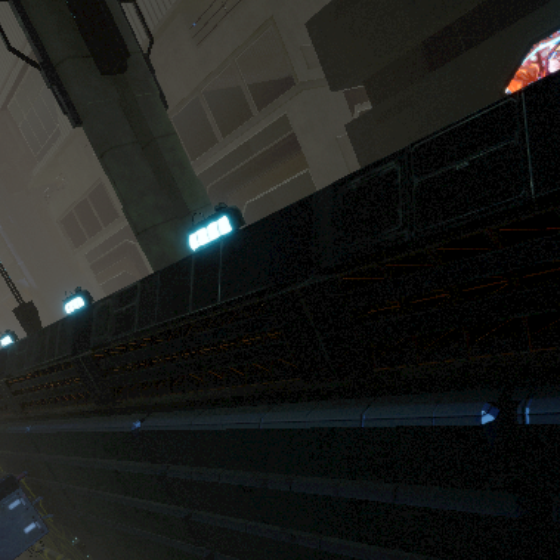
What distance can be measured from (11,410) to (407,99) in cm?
1466

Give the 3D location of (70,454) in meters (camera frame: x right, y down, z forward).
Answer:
(-4.93, 4.10, 10.32)

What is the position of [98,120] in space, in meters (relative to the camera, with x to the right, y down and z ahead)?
(-3.78, -3.19, 10.14)

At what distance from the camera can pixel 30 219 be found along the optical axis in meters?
41.7

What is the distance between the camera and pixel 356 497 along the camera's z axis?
5030mm

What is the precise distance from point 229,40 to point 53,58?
1350cm

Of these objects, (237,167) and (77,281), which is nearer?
(237,167)

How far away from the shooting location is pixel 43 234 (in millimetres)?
42143

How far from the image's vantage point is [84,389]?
31.6 ft

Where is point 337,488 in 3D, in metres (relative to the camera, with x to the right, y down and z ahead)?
(0.67, 2.44, 5.25)

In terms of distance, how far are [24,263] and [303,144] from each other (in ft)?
107

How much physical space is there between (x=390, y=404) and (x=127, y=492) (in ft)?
22.8

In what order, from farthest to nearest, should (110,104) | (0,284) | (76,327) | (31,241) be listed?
(0,284), (31,241), (110,104), (76,327)

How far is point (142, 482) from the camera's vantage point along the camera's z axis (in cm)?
843

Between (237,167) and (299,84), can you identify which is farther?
(237,167)

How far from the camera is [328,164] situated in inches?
836

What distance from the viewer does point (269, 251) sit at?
569cm

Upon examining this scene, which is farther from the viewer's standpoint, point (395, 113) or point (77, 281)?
point (77, 281)

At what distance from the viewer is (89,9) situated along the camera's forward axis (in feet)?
33.5

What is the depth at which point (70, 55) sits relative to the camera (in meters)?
10.0

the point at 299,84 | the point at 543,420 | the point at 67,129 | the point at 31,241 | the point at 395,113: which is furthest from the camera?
the point at 31,241

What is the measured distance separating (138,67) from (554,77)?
9.53 meters

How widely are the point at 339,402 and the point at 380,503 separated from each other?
1147 millimetres
